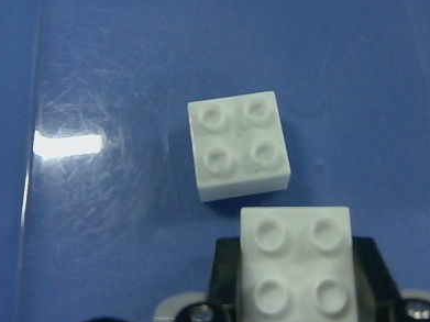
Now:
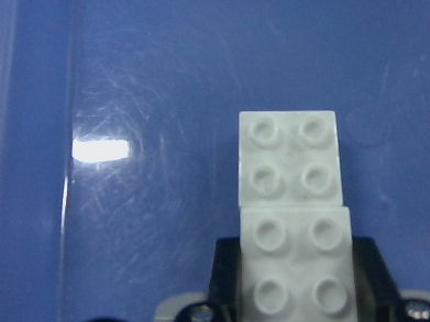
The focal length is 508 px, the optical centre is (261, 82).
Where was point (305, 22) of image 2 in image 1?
[257, 5]
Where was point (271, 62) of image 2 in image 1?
[223, 40]
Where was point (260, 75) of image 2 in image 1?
[213, 52]
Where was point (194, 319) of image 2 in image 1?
on the gripper
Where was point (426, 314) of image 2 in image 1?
on the gripper
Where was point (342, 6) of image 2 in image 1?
out of view
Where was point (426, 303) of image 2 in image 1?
on the gripper
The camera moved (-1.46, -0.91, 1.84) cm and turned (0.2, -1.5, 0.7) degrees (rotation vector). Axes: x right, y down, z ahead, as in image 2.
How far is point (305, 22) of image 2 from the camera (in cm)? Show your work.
Match in image 1: (257, 5)
Lens distortion: small
Corrected for the turn = (257, 5) rotated by (-0.2, 1.5, -0.7) degrees = (269, 7)
Parallax in x = 269 - 305 = -36 px
Pixels from centre = 269 - 261 = 8 px
Depth = (focal length * move right - pixels from centre * move ahead) / parallax = (508 * (-1.46) - 8 * 1.84) / (-36) = (-741.68 - 14.72) / (-36) = -756.4 / (-36) = 21.0 cm
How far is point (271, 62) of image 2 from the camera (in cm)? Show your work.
Match in image 1: (223, 40)
Lens distortion: small
Corrected for the turn = (223, 40) rotated by (-0.2, 1.5, -0.7) degrees = (236, 42)
Parallax in x = 236 - 271 = -35 px
Pixels from centre = 236 - 261 = -25 px
Depth = (focal length * move right - pixels from centre * move ahead) / parallax = (508 * (-1.46) - (-25) * 1.84) / (-35) = (-741.68 - (-46)) / (-35) = -695.68 / (-35) = 19.9 cm
